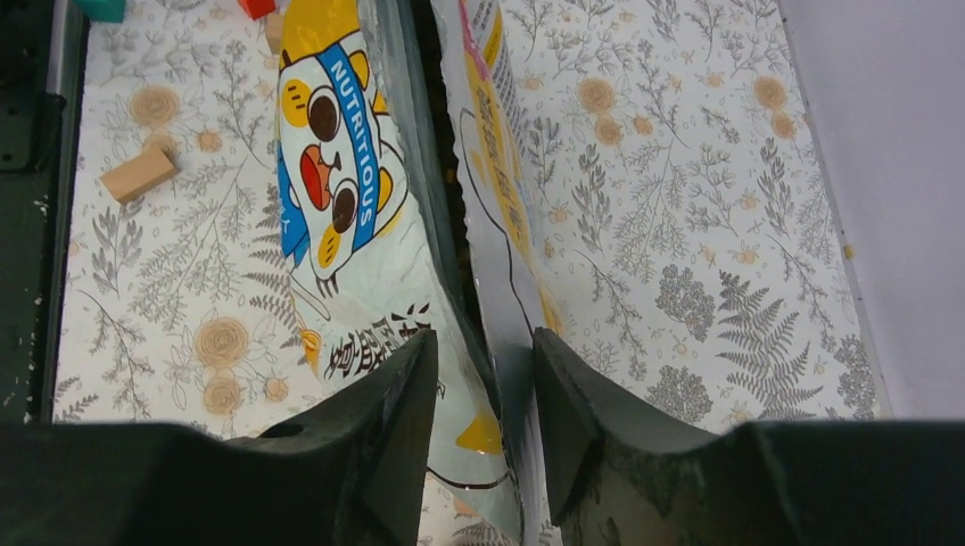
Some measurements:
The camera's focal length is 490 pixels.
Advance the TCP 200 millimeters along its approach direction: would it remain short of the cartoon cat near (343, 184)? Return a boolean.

false

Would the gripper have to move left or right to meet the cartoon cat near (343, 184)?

left

